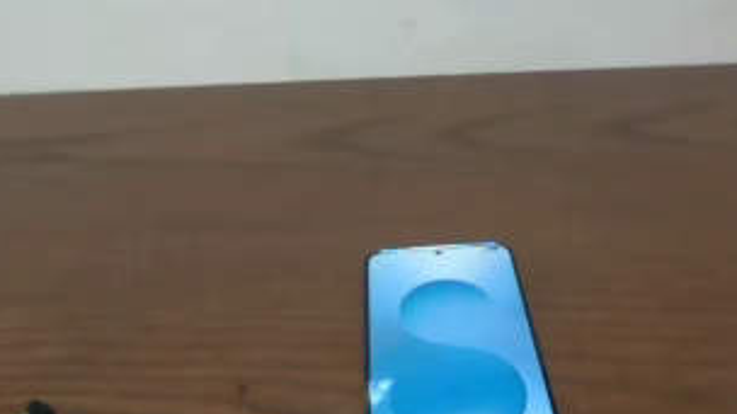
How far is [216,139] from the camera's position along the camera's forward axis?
1.772 ft

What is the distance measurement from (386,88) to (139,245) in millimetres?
242

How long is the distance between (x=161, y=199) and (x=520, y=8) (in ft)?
0.98

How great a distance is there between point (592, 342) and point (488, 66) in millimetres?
312

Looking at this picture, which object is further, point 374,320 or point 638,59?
point 638,59

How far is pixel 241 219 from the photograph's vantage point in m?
0.45

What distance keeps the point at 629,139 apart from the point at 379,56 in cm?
20.2

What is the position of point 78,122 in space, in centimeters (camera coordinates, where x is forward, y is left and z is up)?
(57.4, 20.7, 6.1)

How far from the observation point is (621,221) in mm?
429

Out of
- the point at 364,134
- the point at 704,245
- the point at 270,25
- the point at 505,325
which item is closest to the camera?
the point at 505,325

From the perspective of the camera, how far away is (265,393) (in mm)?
334

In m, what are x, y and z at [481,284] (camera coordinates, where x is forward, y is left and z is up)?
(0.372, -0.054, -0.037)

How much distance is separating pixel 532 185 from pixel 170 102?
0.932 ft

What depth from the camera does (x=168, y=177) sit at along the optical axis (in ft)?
1.63

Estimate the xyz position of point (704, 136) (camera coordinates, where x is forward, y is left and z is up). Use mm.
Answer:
(507, -221, 46)

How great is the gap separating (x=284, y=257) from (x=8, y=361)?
0.14 metres

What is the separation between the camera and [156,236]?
440mm

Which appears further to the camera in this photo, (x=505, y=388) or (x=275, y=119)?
(x=275, y=119)

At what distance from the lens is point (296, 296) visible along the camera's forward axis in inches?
15.30

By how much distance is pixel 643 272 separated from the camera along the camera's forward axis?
1.272 feet

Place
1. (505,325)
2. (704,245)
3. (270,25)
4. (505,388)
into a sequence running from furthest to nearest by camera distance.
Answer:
(270,25) > (704,245) > (505,325) > (505,388)

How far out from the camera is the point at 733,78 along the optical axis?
585mm

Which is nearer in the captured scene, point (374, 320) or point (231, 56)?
point (374, 320)
